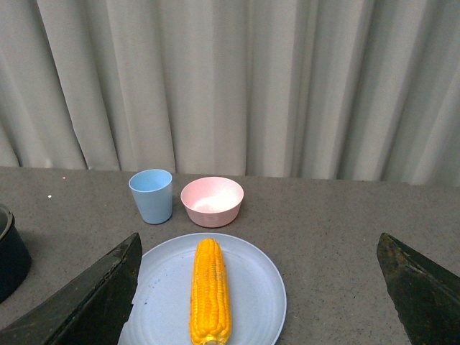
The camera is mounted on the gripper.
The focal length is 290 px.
Query: Suppose the image is cut in two down the middle and only the right piece is saved. Is the cup in the saved piece?
Result: No.
Query: If the image centre were the origin and the x-axis pointed left, would the cup's x value be negative or positive?
Result: Positive.
Query: If the gripper ignored the item closer to the image's top edge, which of the corn or the cup would it pick?
Result: The corn.
